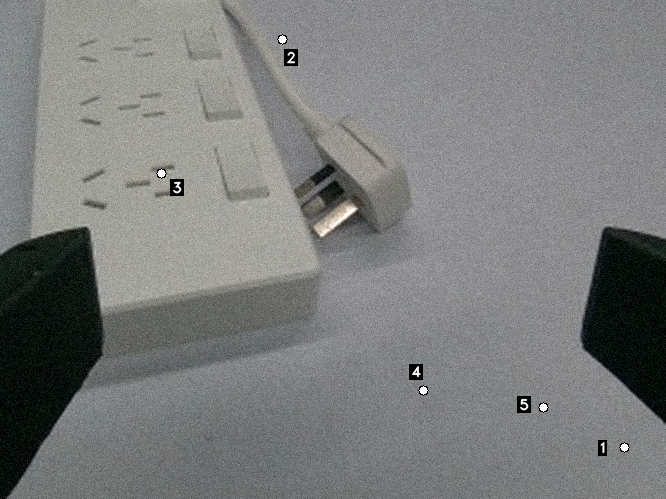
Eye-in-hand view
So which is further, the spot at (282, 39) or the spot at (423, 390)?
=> the spot at (282, 39)
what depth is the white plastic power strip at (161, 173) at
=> 18 cm
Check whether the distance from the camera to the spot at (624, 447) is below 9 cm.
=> no
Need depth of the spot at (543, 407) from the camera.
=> 17 cm
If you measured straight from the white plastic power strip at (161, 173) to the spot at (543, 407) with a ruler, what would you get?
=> 15 cm
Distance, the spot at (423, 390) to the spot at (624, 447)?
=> 6 cm
